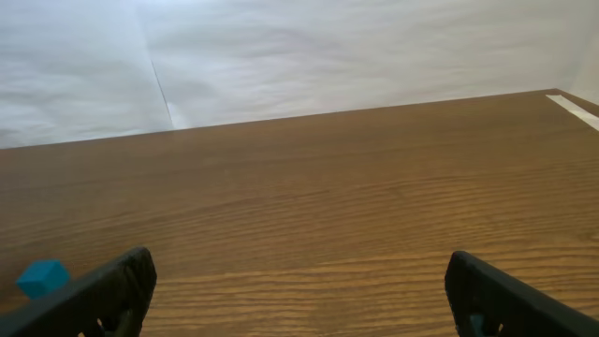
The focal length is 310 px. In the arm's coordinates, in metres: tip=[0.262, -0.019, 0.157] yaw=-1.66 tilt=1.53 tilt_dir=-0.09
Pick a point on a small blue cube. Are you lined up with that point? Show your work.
Small blue cube: pixel (42, 277)
Where the gripper would land if lowered vertically: below the picture
Offset right in the picture ≈ -0.269 m
Offset up in the picture ≈ 0.129 m
Picture right, in the arm's axes = (cos(yaw), sin(yaw)) = (cos(-1.66), sin(-1.66)) = (-0.089, -0.996)
Picture up, in the arm's axes = (-sin(yaw), cos(yaw)) = (0.996, -0.089)
Move = offset right × picture right + offset up × picture up = -0.269 × (-0.089, -0.996) + 0.129 × (0.996, -0.089) = (0.152, 0.256) m
New position = tip + move = (0.262, -0.019) + (0.152, 0.256) = (0.414, 0.237) m
Length of the move = √(0.152² + 0.256²) = 0.298 m
Lined up (within 0.02 m)? 0.298 ≥ 0.02, so no
